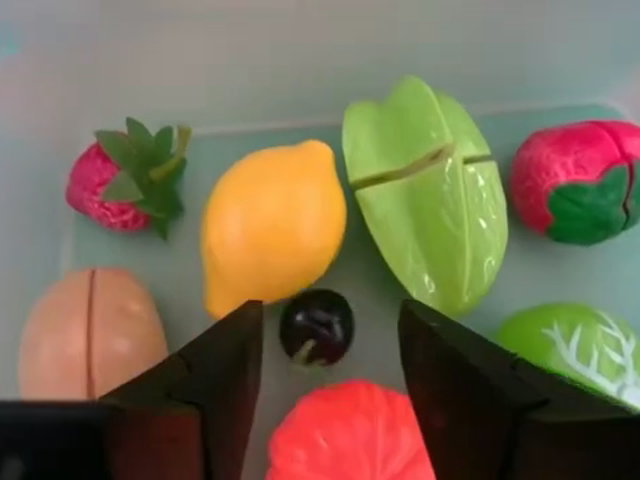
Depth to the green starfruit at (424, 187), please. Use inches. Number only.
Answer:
5.1
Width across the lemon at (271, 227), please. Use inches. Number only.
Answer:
1.8
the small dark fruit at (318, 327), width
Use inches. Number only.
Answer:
1.0
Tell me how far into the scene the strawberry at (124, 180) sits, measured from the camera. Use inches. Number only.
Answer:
5.2
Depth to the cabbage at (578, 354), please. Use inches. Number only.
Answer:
4.5
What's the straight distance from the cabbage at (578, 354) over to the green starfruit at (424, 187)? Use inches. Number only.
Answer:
2.4
